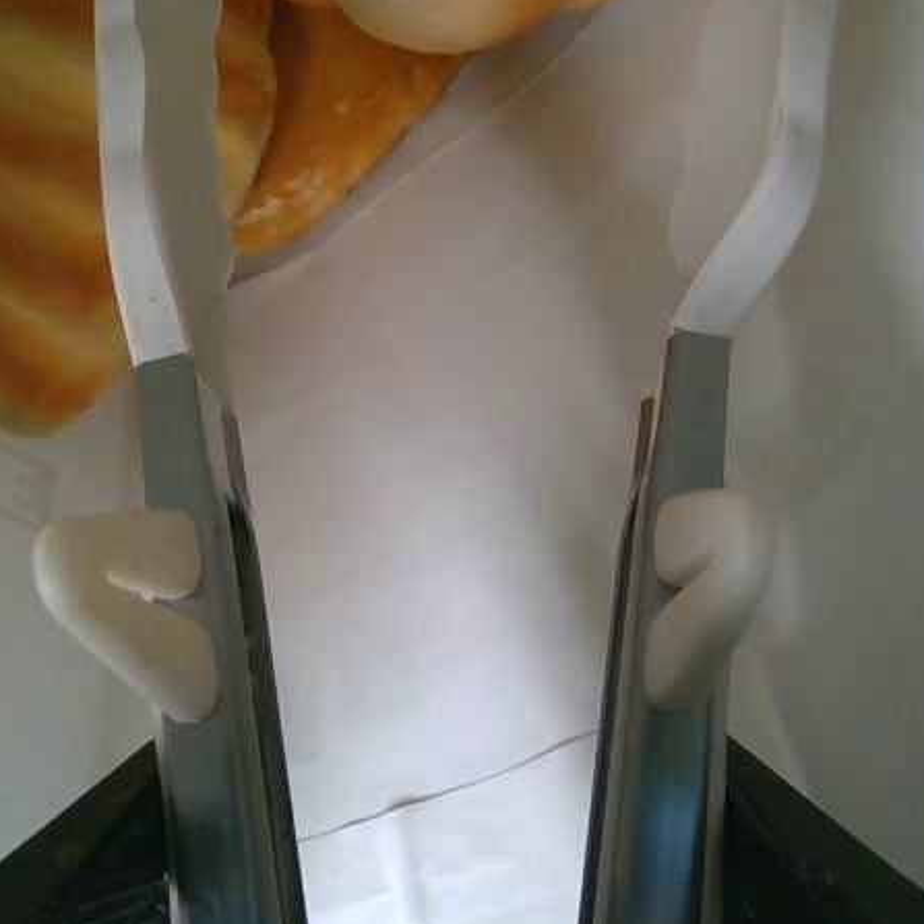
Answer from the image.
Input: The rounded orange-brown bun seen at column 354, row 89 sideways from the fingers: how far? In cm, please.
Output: 2.3 centimeters to the left
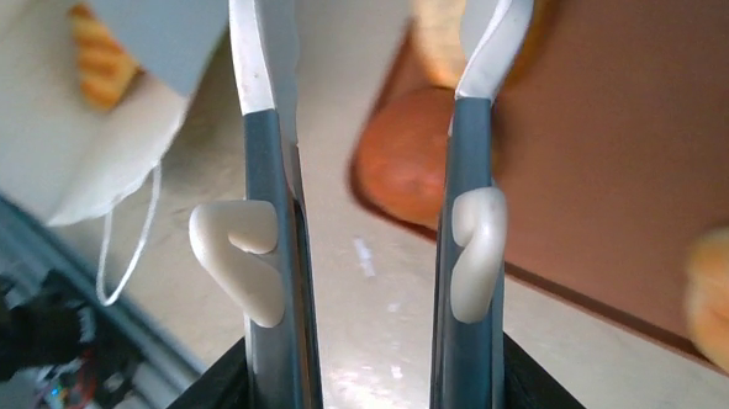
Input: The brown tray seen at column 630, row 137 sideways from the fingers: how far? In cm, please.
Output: 15.6 centimeters to the right
